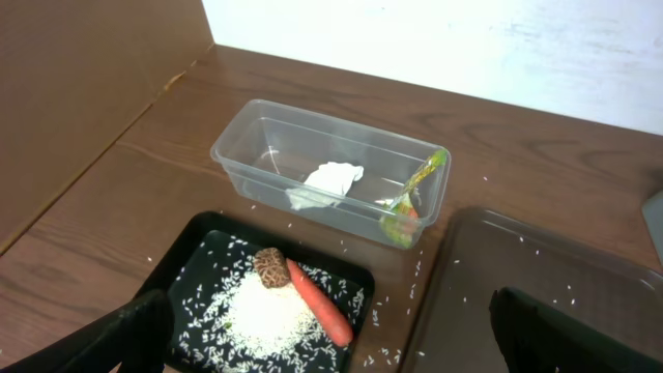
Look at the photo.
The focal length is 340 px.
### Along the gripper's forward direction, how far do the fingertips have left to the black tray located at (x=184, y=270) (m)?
The black tray located at (x=184, y=270): 0.29 meters.

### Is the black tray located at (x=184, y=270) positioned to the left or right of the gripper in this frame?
The answer is left.

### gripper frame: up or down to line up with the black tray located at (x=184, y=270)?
Go down.

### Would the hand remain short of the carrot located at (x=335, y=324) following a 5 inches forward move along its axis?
Yes.

